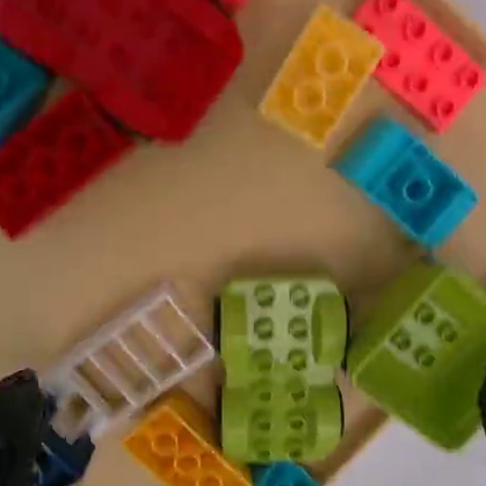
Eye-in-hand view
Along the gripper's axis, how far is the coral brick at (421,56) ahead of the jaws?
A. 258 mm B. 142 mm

B

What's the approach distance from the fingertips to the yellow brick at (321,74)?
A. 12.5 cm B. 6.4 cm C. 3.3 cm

A

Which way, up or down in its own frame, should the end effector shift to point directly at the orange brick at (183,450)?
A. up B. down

B

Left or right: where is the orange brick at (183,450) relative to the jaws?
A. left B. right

A

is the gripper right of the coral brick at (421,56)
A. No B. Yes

A

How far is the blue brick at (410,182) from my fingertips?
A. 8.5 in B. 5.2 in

B

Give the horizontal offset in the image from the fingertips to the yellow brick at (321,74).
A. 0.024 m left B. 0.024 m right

B

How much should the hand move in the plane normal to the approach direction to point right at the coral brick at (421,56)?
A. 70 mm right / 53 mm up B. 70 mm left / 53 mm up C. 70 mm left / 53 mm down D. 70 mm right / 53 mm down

A

